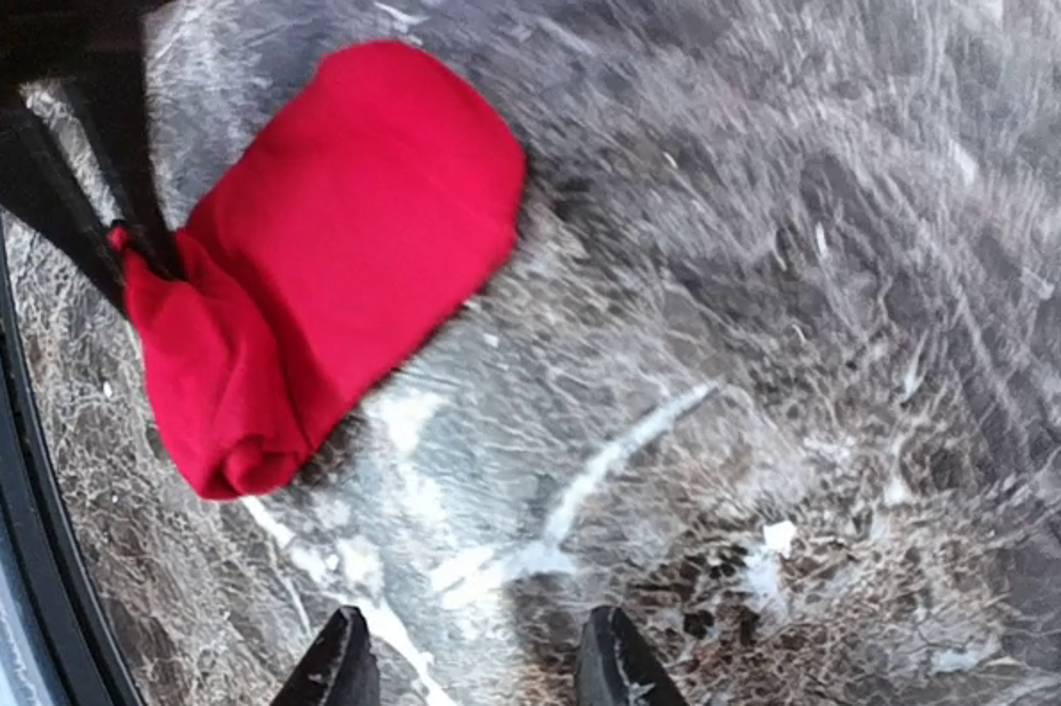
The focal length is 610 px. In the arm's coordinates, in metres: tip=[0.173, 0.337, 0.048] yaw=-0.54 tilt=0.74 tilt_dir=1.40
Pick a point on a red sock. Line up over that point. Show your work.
Red sock: pixel (361, 218)
Where the gripper would land: (544, 591)
Gap right in the image ≈ -0.040 m
Gap up in the image ≈ 0.081 m
Image right, in the arm's axes = (cos(yaw), sin(yaw)) = (cos(-0.54), sin(-0.54)) = (0.858, -0.514)
Image up, in the arm's axes = (-sin(yaw), cos(yaw)) = (0.514, 0.858)
Move = gap right × image right + gap up × image up = -0.040 × (0.858, -0.514) + 0.081 × (0.514, 0.858) = (0.007, 0.090) m
Goal = tip + move = (0.173, 0.337) + (0.007, 0.090) = (0.180, 0.427) m
Distance to move = √(0.007² + 0.090²) = 0.090 m
Lined up before moving (within 0.02 m)? 0.090 ≥ 0.02, so no
